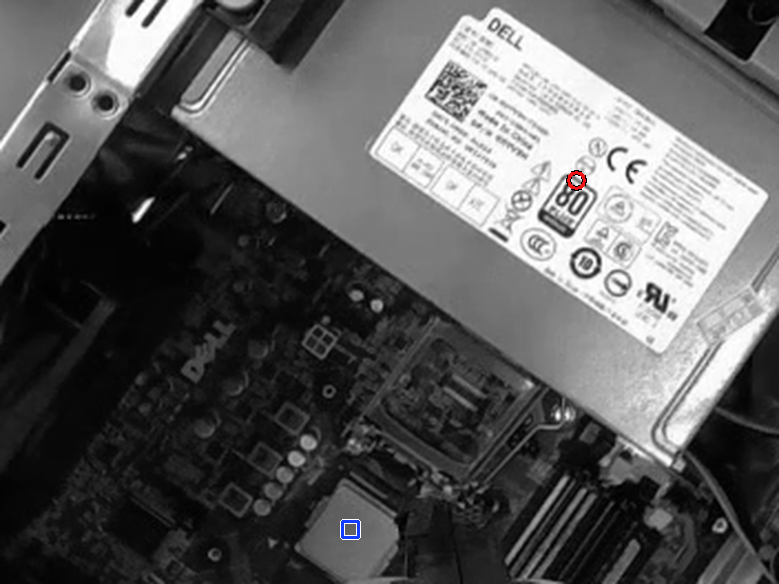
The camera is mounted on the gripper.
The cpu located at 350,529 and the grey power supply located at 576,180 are 0.193 meters apart.
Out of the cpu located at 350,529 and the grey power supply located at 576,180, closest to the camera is the grey power supply.
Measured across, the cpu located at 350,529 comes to 0.034 meters.
